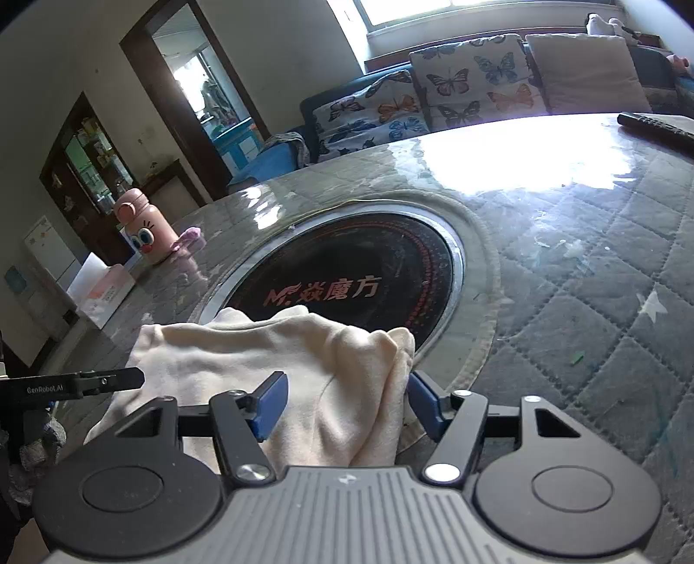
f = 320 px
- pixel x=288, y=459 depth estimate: 0.137 metres
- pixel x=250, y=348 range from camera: 0.227 metres
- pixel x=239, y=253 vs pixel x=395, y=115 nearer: Pixel x=239, y=253
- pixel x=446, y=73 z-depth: 1.250 metres
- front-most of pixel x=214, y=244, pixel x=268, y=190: Pixel x=214, y=244
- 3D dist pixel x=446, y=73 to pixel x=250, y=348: 1.650 metres
